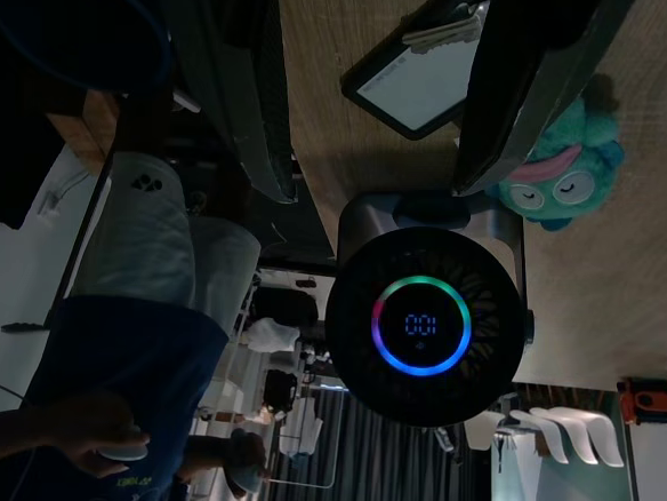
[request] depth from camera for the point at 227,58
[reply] 6.6 centimeters.
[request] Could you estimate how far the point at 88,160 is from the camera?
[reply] 125.2 centimeters.
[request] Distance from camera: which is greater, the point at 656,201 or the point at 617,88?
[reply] The point at 656,201.
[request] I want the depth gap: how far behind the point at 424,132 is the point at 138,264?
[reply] 54.9 centimeters.
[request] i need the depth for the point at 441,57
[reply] 22.3 centimeters.
